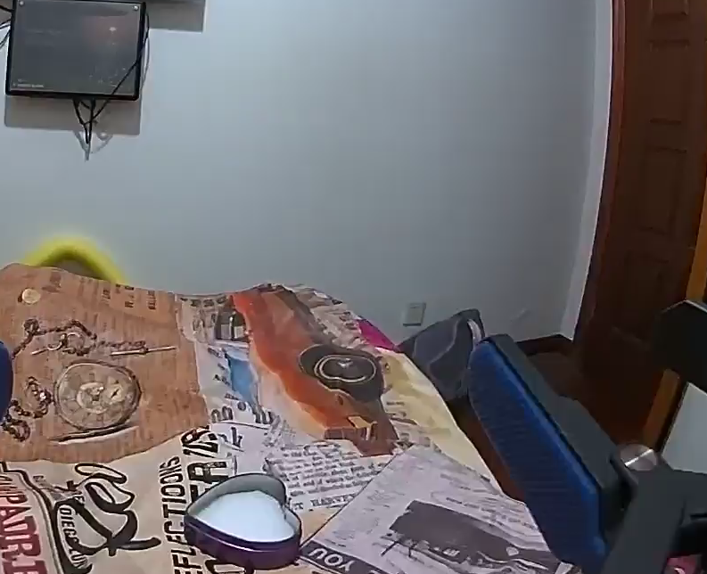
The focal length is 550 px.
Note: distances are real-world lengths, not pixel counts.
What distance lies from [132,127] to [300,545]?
53.39 inches

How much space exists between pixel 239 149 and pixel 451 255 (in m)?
0.906

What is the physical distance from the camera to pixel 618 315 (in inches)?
84.26

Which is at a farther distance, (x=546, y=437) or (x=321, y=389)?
(x=321, y=389)

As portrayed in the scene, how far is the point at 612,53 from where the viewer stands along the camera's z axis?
2010 mm

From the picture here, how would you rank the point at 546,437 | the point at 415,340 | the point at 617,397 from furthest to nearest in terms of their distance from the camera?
the point at 617,397
the point at 415,340
the point at 546,437

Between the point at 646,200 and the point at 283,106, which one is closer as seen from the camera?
the point at 283,106

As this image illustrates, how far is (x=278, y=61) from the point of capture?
157.1 cm

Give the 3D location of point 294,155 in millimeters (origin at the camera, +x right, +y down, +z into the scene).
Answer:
(-183, -414, 1689)

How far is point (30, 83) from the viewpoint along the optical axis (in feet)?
4.044

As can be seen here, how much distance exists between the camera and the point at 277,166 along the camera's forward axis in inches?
66.04

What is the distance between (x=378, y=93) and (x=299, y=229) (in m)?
0.524

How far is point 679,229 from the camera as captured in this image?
71.94 inches

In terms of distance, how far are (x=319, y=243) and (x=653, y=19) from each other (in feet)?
5.292

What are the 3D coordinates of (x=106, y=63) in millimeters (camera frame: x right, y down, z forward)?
(-671, -607, 1305)

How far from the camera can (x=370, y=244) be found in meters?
1.905

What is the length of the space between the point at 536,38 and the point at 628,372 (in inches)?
54.78

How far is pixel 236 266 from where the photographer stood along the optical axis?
5.685 feet

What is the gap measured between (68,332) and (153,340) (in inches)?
5.58

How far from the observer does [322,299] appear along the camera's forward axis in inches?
44.10

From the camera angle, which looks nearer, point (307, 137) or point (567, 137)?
point (307, 137)

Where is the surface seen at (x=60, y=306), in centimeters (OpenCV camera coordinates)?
(-46.7, 4.5, 79.7)

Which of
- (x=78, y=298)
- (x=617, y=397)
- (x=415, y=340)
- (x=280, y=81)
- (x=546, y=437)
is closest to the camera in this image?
(x=546, y=437)
